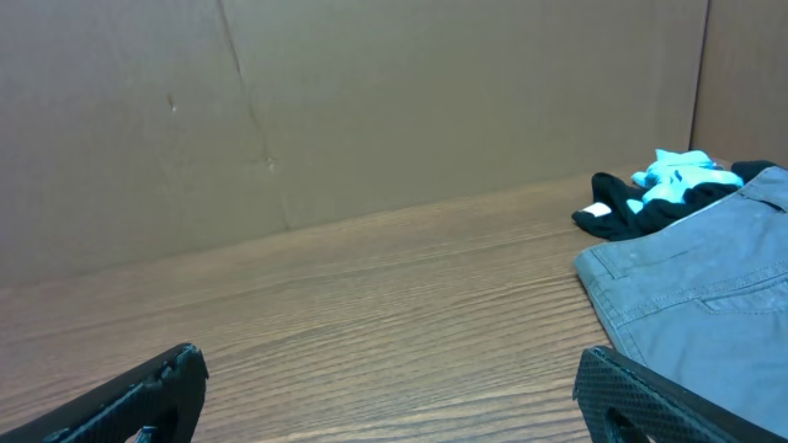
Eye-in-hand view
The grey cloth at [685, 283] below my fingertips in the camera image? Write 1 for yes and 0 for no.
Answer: 0
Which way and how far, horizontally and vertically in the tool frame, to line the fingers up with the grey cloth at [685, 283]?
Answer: 240 mm right / 111 mm down
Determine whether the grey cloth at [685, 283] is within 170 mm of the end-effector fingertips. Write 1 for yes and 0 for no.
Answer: 0
